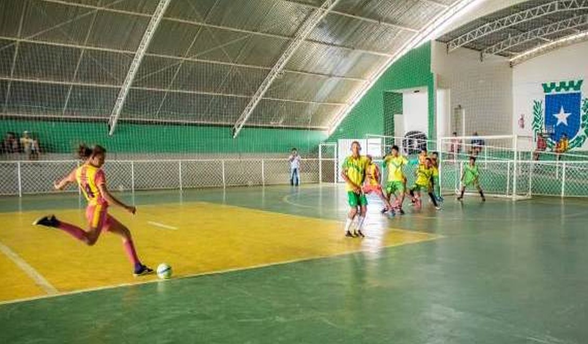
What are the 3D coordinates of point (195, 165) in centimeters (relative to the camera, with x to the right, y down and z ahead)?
(-580, -36, 3139)

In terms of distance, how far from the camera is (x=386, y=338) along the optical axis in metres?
4.94

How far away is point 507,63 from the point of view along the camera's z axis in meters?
35.8

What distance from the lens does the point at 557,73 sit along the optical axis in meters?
33.7

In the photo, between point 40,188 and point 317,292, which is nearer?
point 317,292

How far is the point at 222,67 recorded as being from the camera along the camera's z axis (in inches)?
1143

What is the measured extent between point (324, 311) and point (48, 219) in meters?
3.80

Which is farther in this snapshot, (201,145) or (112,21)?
(201,145)

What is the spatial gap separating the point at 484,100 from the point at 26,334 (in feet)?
108

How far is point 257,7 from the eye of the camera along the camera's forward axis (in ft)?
85.4

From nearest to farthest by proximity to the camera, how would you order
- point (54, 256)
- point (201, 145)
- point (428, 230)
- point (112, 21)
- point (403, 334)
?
1. point (403, 334)
2. point (54, 256)
3. point (428, 230)
4. point (112, 21)
5. point (201, 145)

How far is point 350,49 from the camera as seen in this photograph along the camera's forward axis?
31455mm

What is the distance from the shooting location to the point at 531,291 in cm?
663

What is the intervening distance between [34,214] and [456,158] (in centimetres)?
1826

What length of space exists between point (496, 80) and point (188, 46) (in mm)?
20144

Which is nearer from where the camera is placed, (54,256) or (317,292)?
(317,292)

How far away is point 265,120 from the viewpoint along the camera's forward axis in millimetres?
34062

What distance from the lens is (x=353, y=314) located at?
5.69m

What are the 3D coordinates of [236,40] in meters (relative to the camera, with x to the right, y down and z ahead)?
(-2.99, -6.82, 27.69)

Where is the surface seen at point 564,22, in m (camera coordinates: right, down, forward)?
(15.42, -8.53, 30.46)

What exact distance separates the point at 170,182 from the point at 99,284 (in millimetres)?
23756

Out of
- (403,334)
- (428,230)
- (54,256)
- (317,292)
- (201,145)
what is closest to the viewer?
(403,334)

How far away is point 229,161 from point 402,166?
17.9 meters
